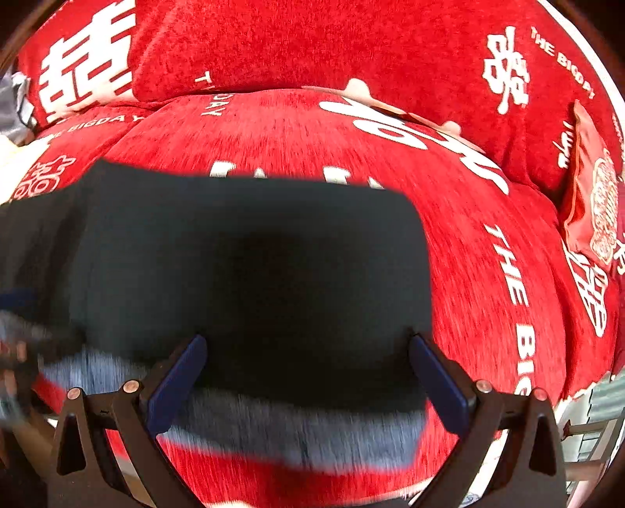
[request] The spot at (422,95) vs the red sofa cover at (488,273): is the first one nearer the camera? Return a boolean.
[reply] false
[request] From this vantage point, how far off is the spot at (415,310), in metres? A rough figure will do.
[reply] 0.13 m
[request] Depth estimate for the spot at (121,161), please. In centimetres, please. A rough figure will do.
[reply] 20 cm
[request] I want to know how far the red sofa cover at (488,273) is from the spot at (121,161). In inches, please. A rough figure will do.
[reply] 17 in
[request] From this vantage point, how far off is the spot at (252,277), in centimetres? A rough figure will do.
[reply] 13 cm
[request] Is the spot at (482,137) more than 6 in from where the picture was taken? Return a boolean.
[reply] true
